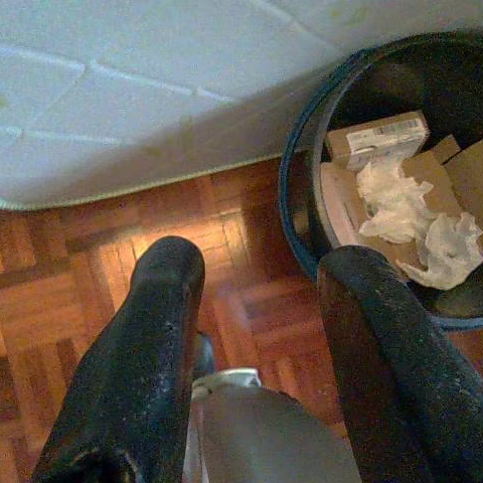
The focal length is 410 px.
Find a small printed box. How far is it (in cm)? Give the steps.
Location: (376, 137)
Edges: (330, 154), (428, 130)
Size in the image = sqrt((428 - 330)^2 + (154 - 130)^2) = 101 px
Physical size: about 12.2 cm
Depth = focal length * physical size / size in the image = 410 * 12.2 / 101 = 49.5 cm
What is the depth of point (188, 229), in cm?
62.7
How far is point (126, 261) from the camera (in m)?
0.62
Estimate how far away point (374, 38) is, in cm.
36.0
